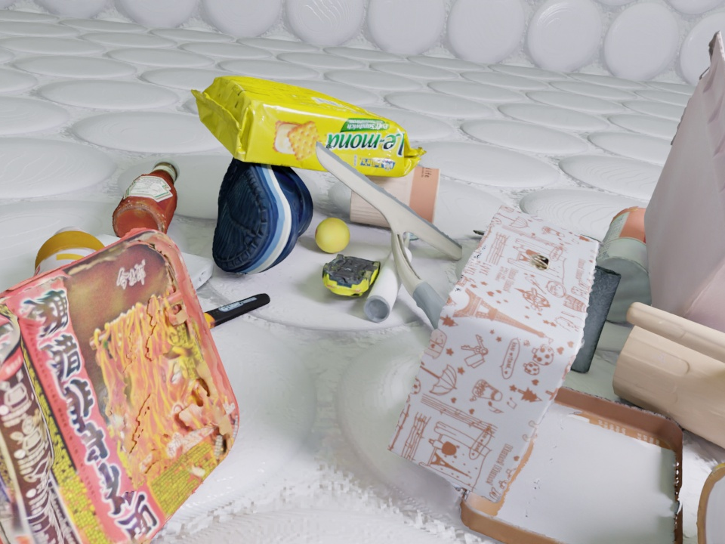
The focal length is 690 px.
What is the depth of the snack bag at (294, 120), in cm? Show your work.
Edges: (200, 118), (424, 151)
Physical size parallel to the image plane: about 26.5 cm
Apparent size = sqrt((424 - 200)^2 + (151 - 118)^2) = 226 px
Depth = focal length * physical size / apparent size = 690 * 26.5 / 226 = 80.9 cm
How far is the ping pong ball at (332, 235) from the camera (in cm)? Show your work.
Edges: (332, 217), (332, 253)
Physical size parallel to the image plane: about 4.2 cm
Apparent size = 253 - 217 = 36 px
Depth = focal length * physical size / apparent size = 690 * 4.2 / 36 = 80.5 cm
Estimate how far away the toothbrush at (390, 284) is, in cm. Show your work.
Edges: (405, 237), (372, 322)
Physical size parallel to the image plane: about 9.9 cm
Apparent size = sqrt((405 - 372)^2 + (322 - 237)^2) = 91 px
Depth = focal length * physical size / apparent size = 690 * 9.9 / 91 = 75.1 cm
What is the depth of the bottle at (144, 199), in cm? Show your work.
Edges: (164, 161), (164, 233)
Physical size parallel to the image plane: about 8.5 cm
Apparent size = 233 - 161 = 72 px
Depth = focal length * physical size / apparent size = 690 * 8.5 / 72 = 81.5 cm
